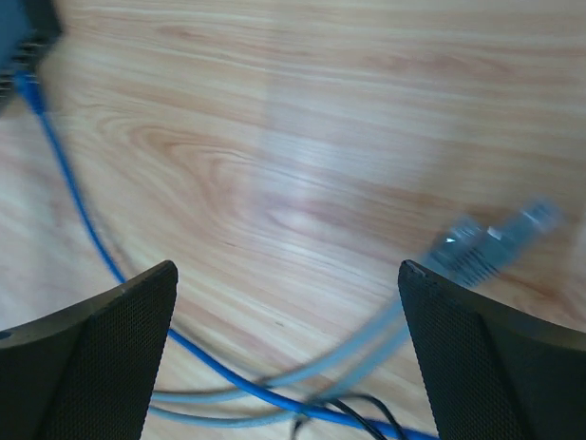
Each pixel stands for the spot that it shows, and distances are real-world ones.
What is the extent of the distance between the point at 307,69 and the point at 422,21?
0.177ft

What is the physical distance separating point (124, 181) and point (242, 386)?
0.167m

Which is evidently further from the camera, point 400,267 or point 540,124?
point 400,267

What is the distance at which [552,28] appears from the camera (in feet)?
0.405

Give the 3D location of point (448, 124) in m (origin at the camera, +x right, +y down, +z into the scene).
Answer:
(0.062, -0.038, 0.147)

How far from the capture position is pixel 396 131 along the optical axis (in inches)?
6.24

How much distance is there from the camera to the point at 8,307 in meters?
0.450

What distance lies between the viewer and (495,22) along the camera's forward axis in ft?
0.431

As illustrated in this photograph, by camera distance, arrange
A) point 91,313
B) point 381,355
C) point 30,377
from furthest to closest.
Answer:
point 381,355 > point 91,313 > point 30,377

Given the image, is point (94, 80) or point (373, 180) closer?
point (373, 180)

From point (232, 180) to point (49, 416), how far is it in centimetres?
15.5

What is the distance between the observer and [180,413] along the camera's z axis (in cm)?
29.8

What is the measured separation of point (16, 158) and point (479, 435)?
424 millimetres

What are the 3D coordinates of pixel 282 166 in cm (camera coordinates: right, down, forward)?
(-0.5, -2.8, 19.3)

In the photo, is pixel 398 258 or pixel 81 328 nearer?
pixel 81 328

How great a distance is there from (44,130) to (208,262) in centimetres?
20.5

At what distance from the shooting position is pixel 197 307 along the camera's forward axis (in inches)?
10.06

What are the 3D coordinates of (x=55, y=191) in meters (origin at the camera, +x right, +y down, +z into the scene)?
(-0.213, -0.026, 0.325)

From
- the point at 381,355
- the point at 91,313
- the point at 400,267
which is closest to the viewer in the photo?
the point at 91,313

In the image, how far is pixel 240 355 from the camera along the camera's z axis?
243 millimetres

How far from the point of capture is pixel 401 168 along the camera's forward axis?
0.528ft

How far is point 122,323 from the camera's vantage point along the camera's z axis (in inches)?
3.97

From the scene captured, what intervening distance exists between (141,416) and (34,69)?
304 millimetres
